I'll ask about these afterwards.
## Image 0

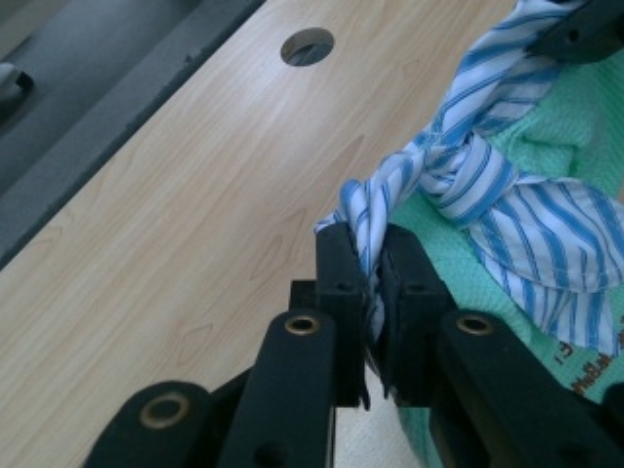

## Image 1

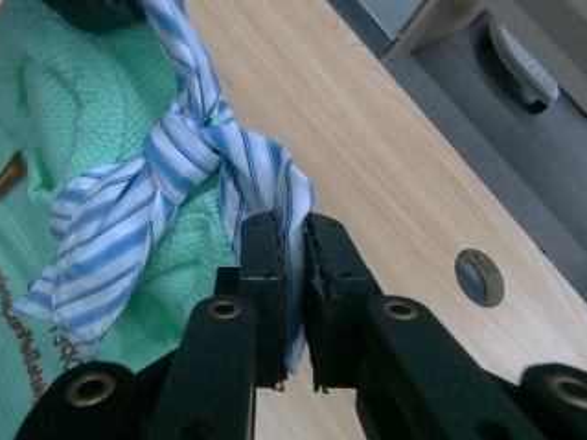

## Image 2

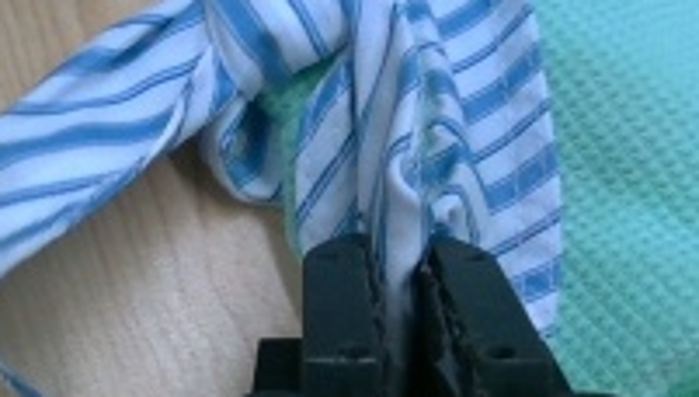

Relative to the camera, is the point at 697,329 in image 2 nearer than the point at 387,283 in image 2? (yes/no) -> no
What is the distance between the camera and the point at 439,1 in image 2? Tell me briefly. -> Depth: 12.2 centimeters.
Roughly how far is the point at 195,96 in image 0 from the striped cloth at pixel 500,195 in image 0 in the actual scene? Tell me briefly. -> Close to 33.1 centimeters.
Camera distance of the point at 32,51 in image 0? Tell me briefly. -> 153.2 centimeters.
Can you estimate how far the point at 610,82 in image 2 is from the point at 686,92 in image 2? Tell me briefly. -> Close to 2.1 centimeters.
